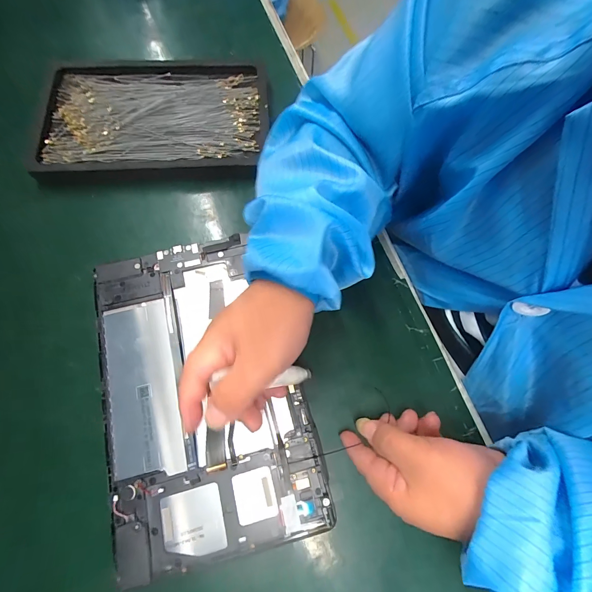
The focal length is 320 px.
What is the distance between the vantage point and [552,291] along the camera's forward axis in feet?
0.62

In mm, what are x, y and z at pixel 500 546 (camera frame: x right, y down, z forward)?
(104, 128, 161)

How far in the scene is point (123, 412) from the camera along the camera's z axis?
0.24m

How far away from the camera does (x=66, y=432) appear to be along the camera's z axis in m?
0.26

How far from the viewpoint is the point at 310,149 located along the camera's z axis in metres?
0.22

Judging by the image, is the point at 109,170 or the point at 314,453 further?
the point at 109,170

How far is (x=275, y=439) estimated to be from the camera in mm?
240

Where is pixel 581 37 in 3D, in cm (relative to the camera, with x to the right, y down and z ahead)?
(11.9, -10.8, 13.2)

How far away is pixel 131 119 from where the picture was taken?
1.106 feet

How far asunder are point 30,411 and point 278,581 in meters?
0.24

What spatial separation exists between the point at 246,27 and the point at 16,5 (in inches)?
24.02

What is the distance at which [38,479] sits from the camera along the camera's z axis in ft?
0.82

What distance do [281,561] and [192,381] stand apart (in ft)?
0.53

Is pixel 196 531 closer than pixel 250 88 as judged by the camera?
Yes

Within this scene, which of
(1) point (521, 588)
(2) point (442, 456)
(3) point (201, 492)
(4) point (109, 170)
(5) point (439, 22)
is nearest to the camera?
(1) point (521, 588)

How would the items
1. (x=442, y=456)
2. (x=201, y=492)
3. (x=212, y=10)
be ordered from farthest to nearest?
1. (x=212, y=10)
2. (x=201, y=492)
3. (x=442, y=456)

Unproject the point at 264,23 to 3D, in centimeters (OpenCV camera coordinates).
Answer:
(-5.6, -48.7, 56.4)

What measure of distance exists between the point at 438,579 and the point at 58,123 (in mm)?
546

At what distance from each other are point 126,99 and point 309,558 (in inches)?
18.54

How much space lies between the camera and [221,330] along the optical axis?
0.19 meters

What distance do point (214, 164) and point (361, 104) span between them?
6.66 inches

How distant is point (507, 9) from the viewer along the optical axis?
5.88 inches
